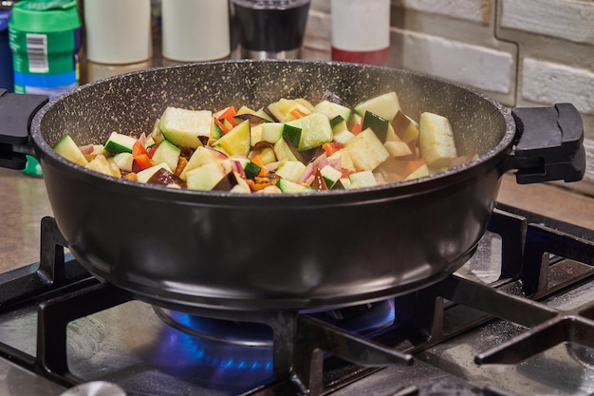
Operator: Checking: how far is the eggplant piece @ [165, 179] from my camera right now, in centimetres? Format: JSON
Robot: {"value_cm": 88.5}
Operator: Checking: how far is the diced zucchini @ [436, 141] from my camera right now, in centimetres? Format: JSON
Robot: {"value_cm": 95.7}
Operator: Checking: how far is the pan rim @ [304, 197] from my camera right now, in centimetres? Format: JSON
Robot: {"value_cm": 76.3}
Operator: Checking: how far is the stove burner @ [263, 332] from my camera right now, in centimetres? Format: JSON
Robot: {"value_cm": 88.5}
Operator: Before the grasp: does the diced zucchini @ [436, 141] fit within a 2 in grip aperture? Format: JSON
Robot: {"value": true}
